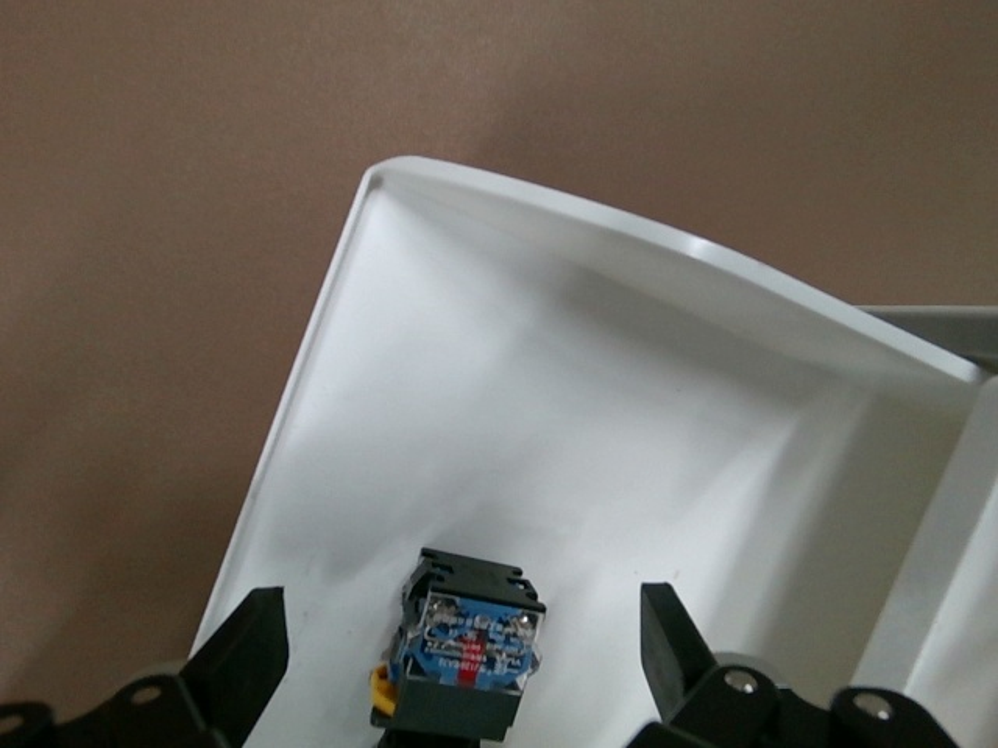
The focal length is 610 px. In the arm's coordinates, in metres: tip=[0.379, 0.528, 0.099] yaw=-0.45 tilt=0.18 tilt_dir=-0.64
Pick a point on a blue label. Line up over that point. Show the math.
Blue label: at (470, 645)
Going straight down, the gripper lands at: (462, 596)
Gap right in the picture: about 0.000 m
Gap up in the picture: about -0.001 m
Picture right, in the arm's axes = (cos(yaw), sin(yaw)) = (cos(-0.45), sin(-0.45)) = (0.900, -0.435)
Picture up, in the arm's axes = (-sin(yaw), cos(yaw)) = (0.435, 0.900)
Move = gap right * picture right + gap up * picture up = 0.000 * (0.900, -0.435) + (-0.001) * (0.435, 0.900) = (0.000, -0.001) m
New position = tip + move = (0.379, 0.528) + (0.000, -0.001) = (0.379, 0.527) m
Distance to move = sqrt(0.000^2 + (-0.001)^2) = 0.001 m
Lined up to begin with (within 0.02 m)? 0.001 < 0.02, so yes
